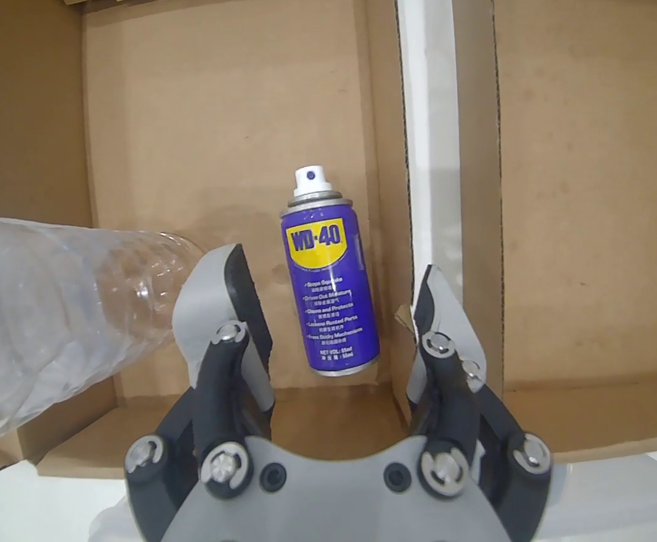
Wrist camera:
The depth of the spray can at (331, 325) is 16 cm.
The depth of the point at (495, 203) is 13 cm.
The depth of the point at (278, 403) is 20 cm.
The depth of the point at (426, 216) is 20 cm.
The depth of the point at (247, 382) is 9 cm.
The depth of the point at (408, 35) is 19 cm.
